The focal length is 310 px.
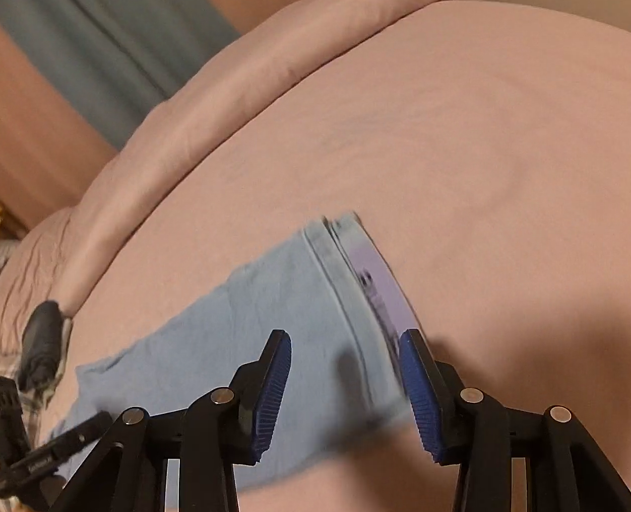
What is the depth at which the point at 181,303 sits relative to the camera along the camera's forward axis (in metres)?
0.279

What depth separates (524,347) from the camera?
3.77 inches

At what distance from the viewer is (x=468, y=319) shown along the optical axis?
117mm

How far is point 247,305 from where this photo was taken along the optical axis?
0.210 metres

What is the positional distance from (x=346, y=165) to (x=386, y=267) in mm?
108

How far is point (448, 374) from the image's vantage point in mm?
82

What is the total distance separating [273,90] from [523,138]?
0.419m

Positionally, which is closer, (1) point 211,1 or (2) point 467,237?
(2) point 467,237

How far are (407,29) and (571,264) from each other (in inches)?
16.16

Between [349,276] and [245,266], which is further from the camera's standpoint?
[245,266]

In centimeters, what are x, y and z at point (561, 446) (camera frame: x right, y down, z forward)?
(5.4, 4.4, 4.4)

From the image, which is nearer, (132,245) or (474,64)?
(474,64)

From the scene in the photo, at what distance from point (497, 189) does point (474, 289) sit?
0.192 feet

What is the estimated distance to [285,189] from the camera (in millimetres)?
272

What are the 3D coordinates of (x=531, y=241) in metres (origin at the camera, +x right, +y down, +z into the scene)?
(0.096, -0.006, 0.115)

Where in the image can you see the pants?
(260, 338)

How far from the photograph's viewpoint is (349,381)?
0.135 m

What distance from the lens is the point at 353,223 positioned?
191mm
